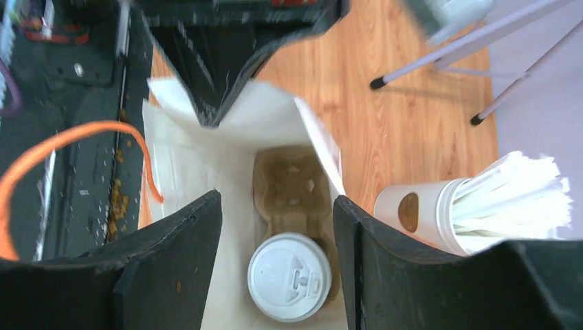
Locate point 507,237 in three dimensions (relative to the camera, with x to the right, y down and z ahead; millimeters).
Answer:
(264, 90, 353)

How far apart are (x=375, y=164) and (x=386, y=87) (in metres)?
0.152

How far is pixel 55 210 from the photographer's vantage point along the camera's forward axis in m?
0.344

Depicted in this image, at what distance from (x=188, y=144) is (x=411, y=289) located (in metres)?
0.215

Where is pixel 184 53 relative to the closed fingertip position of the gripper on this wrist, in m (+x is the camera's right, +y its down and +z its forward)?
(-0.053, -0.080, 0.017)

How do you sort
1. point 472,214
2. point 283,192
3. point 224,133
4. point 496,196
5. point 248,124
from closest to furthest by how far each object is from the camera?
point 248,124 → point 224,133 → point 496,196 → point 472,214 → point 283,192

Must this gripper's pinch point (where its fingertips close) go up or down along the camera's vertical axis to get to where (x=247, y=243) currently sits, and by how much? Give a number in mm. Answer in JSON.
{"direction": "down", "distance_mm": 87}

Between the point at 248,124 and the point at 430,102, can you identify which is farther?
the point at 430,102

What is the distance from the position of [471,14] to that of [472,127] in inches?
24.41

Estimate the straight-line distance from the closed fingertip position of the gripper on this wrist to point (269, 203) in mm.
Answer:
296

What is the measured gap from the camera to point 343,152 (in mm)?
501

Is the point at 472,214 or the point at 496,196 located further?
the point at 472,214

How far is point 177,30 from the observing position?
153 millimetres

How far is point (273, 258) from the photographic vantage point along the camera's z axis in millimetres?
321

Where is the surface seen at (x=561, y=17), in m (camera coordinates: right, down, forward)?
(0.511, -0.273, 0.549)

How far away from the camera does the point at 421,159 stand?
1.847 feet

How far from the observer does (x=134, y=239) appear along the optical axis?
0.286ft

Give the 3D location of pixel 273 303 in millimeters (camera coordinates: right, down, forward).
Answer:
(-16, 146, 307)

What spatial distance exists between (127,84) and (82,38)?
74 mm

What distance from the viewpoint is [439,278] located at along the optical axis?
4.5cm

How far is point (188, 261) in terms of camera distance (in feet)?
0.335

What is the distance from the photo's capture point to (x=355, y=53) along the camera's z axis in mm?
541

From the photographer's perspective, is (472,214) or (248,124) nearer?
(248,124)

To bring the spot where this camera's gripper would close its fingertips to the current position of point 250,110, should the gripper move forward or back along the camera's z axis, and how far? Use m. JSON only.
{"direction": "forward", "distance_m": 0.054}

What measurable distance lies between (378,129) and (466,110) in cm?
24.4

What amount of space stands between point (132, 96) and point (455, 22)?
405mm

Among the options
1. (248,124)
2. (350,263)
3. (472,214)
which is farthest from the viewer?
(472,214)
